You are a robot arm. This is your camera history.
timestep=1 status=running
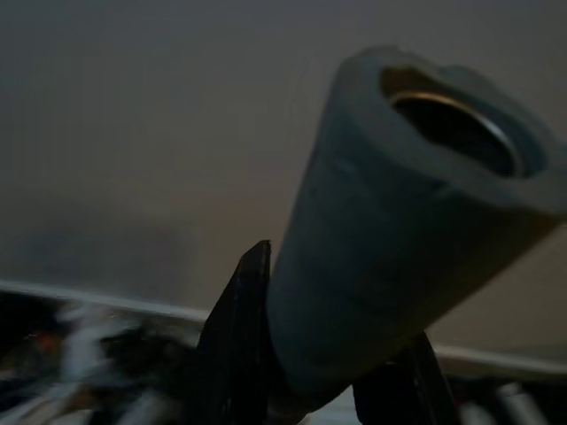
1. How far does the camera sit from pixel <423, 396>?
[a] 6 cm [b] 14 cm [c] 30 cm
[a] 6 cm
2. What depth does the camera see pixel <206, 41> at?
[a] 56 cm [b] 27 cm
[b] 27 cm
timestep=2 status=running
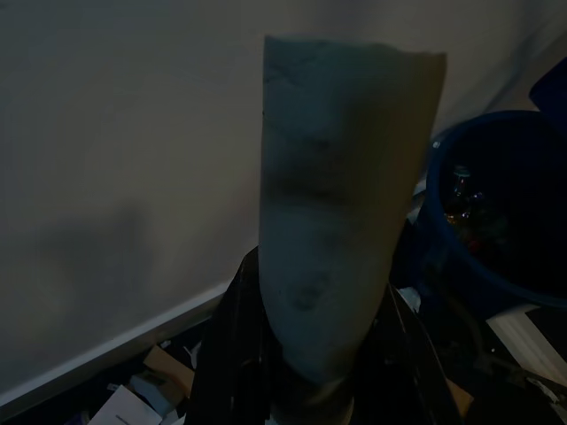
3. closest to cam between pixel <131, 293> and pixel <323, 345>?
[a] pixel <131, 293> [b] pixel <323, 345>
[b] pixel <323, 345>
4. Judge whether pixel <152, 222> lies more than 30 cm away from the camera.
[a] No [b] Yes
[b] Yes
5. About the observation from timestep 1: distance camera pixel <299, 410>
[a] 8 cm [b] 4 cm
[a] 8 cm
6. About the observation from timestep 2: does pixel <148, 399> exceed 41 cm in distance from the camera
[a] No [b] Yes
[b] Yes
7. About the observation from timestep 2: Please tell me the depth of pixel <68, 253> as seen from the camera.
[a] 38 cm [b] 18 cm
[a] 38 cm
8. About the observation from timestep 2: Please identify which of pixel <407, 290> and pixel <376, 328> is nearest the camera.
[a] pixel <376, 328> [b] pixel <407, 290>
[a] pixel <376, 328>
